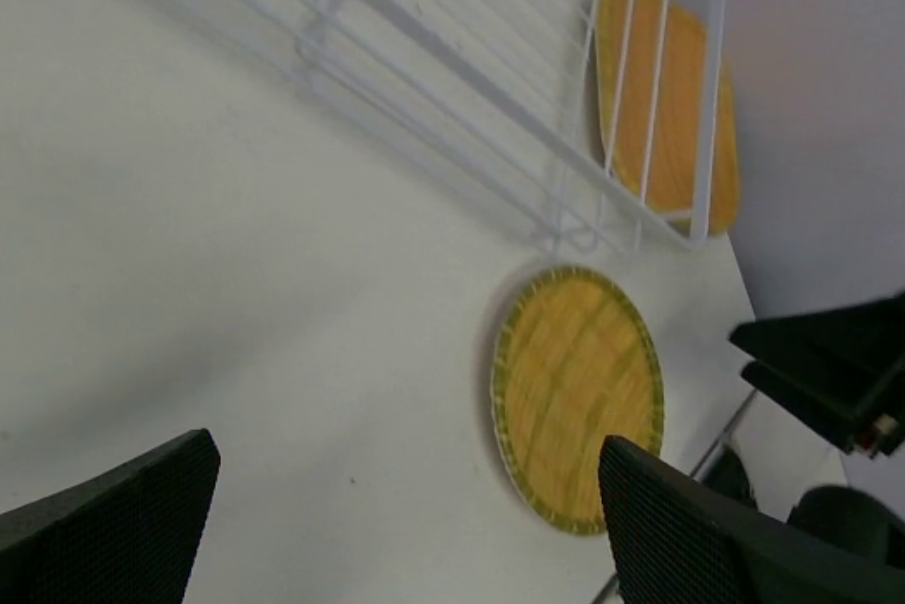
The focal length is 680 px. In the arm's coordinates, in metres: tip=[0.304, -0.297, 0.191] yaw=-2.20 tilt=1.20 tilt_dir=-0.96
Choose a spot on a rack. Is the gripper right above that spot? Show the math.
Rack: pixel (442, 87)
Spot straight below the gripper: (151, 465)
Offset right in the picture ~ 0.150 m
Offset up in the picture ~ 0.237 m
Picture right, in the arm's axes = (cos(yaw), sin(yaw)) = (cos(-2.20), sin(-2.20)) = (-0.589, -0.808)
Picture up, in the arm's axes = (-sin(yaw), cos(yaw)) = (0.808, -0.589)
Move = offset right * picture right + offset up * picture up = 0.150 * (-0.589, -0.808) + 0.237 * (0.808, -0.589) = (0.103, -0.261) m
Goal = tip + move = (0.304, -0.297) + (0.103, -0.261) = (0.407, -0.558) m
Distance to move = sqrt(0.103**2 + (-0.261)**2) = 0.281 m
Lined up (within 0.02 m)? 0.281 >= 0.02, so no
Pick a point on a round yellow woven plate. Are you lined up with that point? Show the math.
Round yellow woven plate: pixel (576, 380)
Spot straight below the gripper: (151, 465)
Offset right in the picture ~ 0.275 m
Offset up in the picture ~ 0.068 m
Picture right, in the arm's axes = (cos(yaw), sin(yaw)) = (cos(-2.20), sin(-2.20)) = (-0.589, -0.808)
Picture up, in the arm's axes = (-sin(yaw), cos(yaw)) = (0.808, -0.589)
Move = offset right * picture right + offset up * picture up = 0.275 * (-0.589, -0.808) + 0.068 * (0.808, -0.589) = (-0.107, -0.262) m
Goal = tip + move = (0.304, -0.297) + (-0.107, -0.262) = (0.197, -0.559) m
Distance to move = sqrt((-0.107)**2 + (-0.262)**2) = 0.283 m
Lined up (within 0.02 m)? 0.283 >= 0.02, so no
